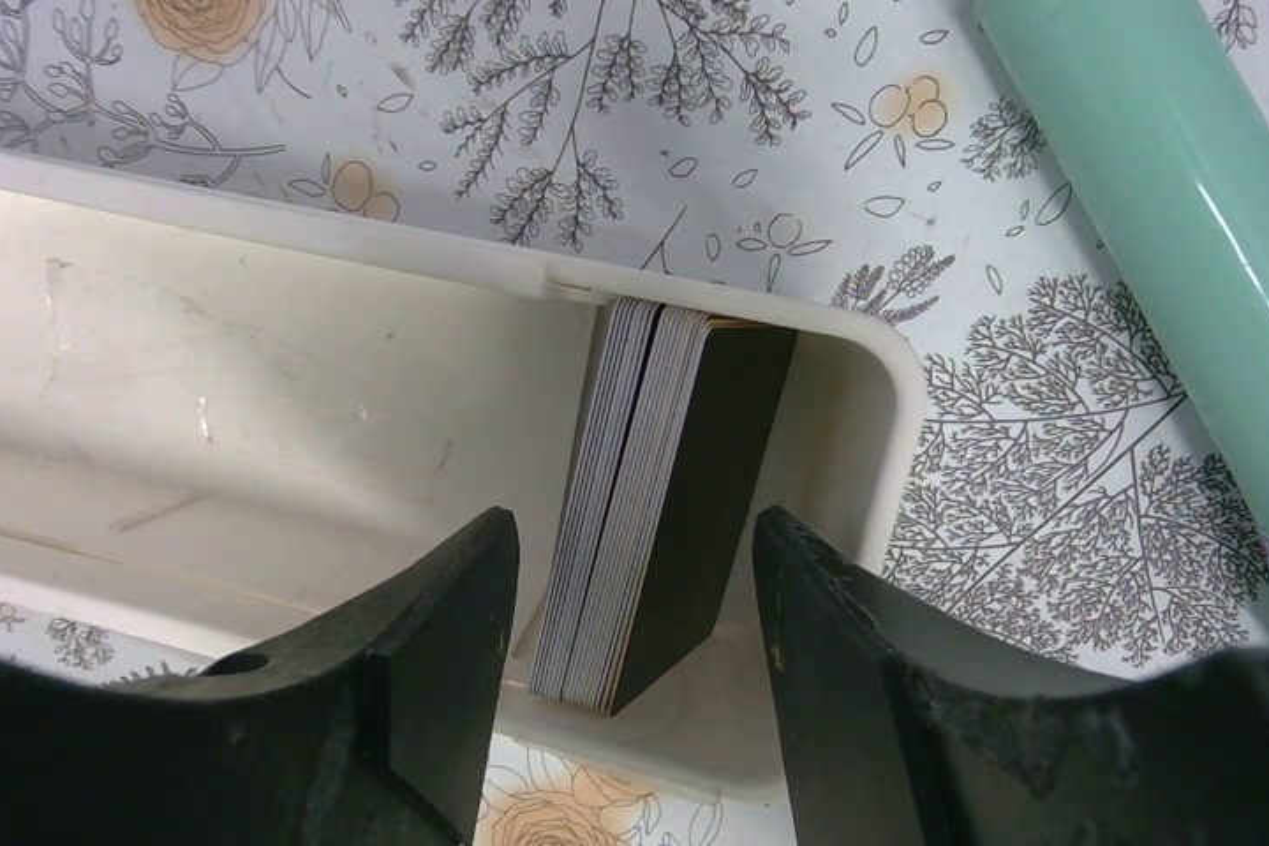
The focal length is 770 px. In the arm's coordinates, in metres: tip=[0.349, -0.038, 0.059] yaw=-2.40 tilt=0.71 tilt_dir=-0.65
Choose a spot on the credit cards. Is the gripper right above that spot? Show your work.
Credit cards: pixel (660, 512)
Going straight down, the gripper lands at: (634, 525)
Gap right in the image ~ 0.006 m
Gap up in the image ~ 0.004 m
Image right, in the arm's axes = (cos(yaw), sin(yaw)) = (cos(-2.40), sin(-2.40)) = (-0.737, -0.675)
Image up, in the arm's axes = (-sin(yaw), cos(yaw)) = (0.675, -0.737)
Move = gap right * image right + gap up * image up = 0.006 * (-0.737, -0.675) + 0.004 * (0.675, -0.737) = (-0.002, -0.007) m
New position = tip + move = (0.349, -0.038) + (-0.002, -0.007) = (0.347, -0.045) m
Length of the move = sqrt((-0.002)**2 + (-0.007)**2) = 0.007 m
Lined up (within 0.02 m)? 0.007 < 0.02, so yes
